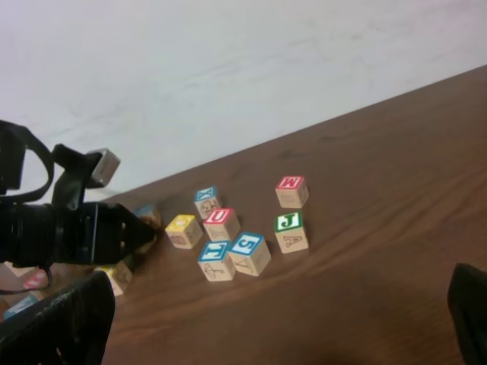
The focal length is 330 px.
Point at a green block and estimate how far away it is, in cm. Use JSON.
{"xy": [288, 221], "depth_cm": 35.2}
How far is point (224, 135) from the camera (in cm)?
60.8
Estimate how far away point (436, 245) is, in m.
0.31
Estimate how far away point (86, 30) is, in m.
0.49
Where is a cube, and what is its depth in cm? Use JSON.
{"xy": [215, 262], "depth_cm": 33.5}
